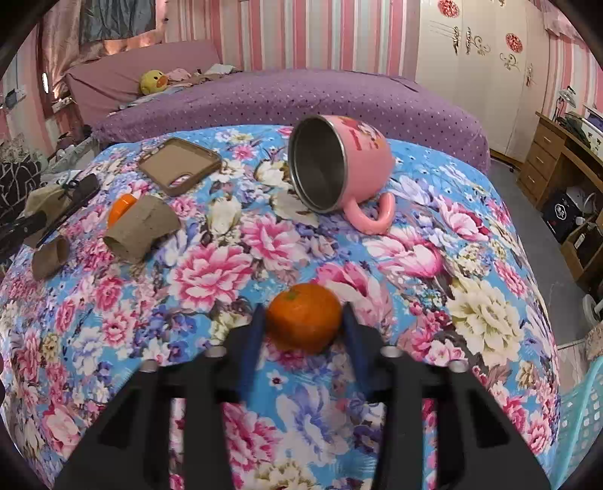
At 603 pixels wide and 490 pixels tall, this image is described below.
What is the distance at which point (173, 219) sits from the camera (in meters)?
0.172

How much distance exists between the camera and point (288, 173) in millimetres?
227

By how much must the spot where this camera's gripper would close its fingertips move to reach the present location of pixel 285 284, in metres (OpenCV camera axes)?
(-0.011, -0.014, 0.013)

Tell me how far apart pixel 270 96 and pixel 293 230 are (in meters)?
0.796

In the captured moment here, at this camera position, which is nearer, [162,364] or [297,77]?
[162,364]

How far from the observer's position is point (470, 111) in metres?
1.472

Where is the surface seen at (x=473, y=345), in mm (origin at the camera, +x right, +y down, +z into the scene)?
(103, 59, 102)

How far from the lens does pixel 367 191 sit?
0.545 ft

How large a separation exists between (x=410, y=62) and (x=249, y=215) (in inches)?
98.82

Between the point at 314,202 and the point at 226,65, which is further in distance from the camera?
the point at 226,65

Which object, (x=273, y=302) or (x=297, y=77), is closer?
(x=273, y=302)

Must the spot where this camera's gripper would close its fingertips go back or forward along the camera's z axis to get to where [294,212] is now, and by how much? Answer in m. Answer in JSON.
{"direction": "forward", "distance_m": 0.057}

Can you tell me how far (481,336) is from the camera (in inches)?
4.10

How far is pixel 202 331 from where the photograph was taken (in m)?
0.120

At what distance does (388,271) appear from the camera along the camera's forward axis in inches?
5.73

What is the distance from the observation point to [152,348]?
0.109 metres

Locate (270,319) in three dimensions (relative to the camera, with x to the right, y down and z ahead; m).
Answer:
(-0.016, 0.036, 0.112)

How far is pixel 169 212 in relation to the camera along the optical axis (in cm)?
16.8

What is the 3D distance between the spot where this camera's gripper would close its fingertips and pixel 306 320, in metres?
0.027

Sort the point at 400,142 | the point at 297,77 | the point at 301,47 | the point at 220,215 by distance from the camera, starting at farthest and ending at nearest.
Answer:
the point at 301,47 > the point at 297,77 > the point at 400,142 > the point at 220,215

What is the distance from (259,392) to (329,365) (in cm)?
3.9

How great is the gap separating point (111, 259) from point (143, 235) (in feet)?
0.177

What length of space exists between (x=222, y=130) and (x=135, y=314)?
0.913ft

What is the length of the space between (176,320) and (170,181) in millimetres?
176

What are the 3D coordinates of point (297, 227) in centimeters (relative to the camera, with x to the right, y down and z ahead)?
(-0.3, -1.5, 17.5)

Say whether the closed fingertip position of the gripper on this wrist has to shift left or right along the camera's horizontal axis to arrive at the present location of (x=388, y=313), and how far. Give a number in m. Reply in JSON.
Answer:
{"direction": "right", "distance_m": 0.050}

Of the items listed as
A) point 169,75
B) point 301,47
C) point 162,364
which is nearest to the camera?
point 162,364
